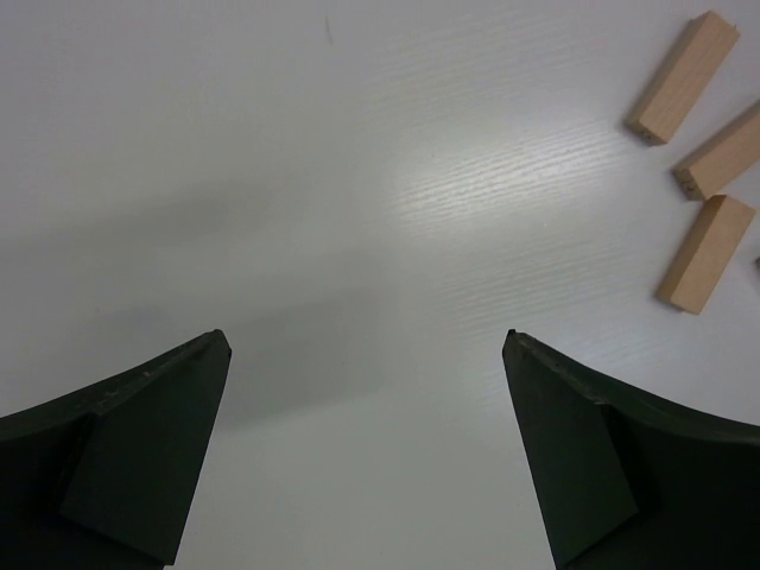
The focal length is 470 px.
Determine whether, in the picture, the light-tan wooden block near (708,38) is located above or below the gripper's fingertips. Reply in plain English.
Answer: The light-tan wooden block near (708,38) appears above the gripper's fingertips in the picture.
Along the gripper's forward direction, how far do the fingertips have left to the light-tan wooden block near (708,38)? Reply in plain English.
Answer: That'd be 201mm.
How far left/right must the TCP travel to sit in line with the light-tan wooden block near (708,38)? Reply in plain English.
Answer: From here, 198mm to the right.
